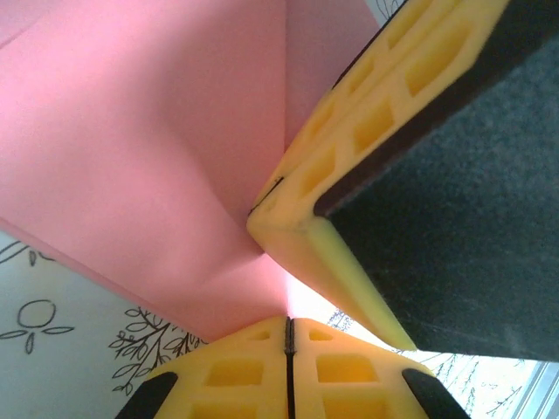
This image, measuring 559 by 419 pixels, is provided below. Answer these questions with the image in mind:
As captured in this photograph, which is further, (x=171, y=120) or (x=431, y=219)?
(x=171, y=120)

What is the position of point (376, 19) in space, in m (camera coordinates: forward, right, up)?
(0.097, 0.027, 0.055)

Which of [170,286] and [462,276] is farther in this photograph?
[170,286]

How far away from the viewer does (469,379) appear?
158 millimetres

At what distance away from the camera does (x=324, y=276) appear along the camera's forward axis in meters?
0.056

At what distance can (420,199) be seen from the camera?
3.9 centimetres

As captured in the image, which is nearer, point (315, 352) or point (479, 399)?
point (315, 352)

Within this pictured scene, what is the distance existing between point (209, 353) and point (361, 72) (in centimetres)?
6.5

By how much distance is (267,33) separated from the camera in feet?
0.262

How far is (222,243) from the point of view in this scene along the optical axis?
81 mm

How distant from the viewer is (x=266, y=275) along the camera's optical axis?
0.089m

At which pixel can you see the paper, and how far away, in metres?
[148, 148], 0.069 metres

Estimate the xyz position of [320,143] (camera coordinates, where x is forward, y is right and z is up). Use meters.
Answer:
(0.064, 0.007, 0.013)

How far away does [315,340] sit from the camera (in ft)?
0.249

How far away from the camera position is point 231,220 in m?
0.082
